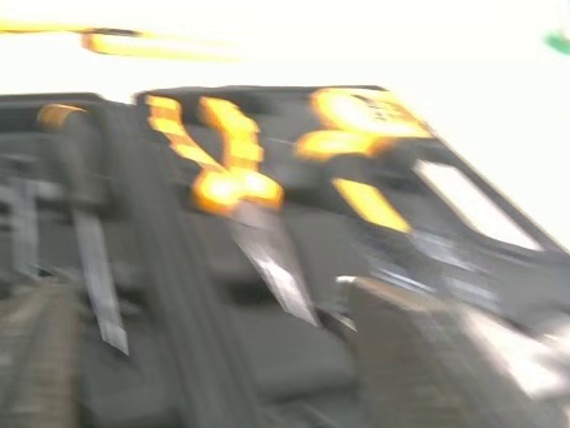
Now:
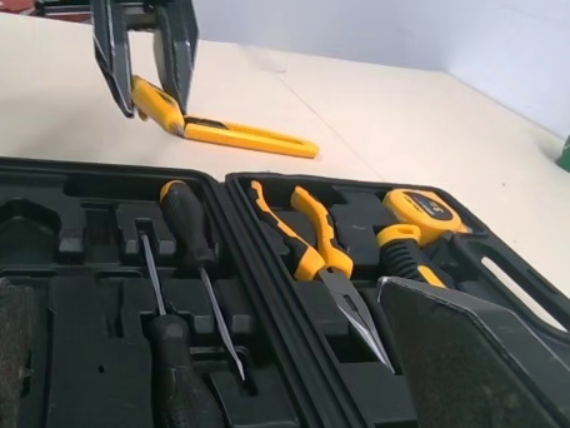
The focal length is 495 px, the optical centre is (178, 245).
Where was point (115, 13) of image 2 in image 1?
out of view
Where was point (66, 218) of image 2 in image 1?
out of view
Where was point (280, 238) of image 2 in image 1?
[185, 165]
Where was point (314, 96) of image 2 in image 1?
out of view
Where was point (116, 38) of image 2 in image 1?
out of view
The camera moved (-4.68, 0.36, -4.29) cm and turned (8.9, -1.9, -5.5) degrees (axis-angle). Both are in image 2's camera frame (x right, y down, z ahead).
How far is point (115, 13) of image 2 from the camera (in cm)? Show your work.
Match in image 1: out of view, so can't triangulate
Depth by eye ≈ 23.4 cm
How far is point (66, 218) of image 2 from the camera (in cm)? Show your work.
Match in image 1: out of view, so can't triangulate
Depth by eye ≈ 28.2 cm
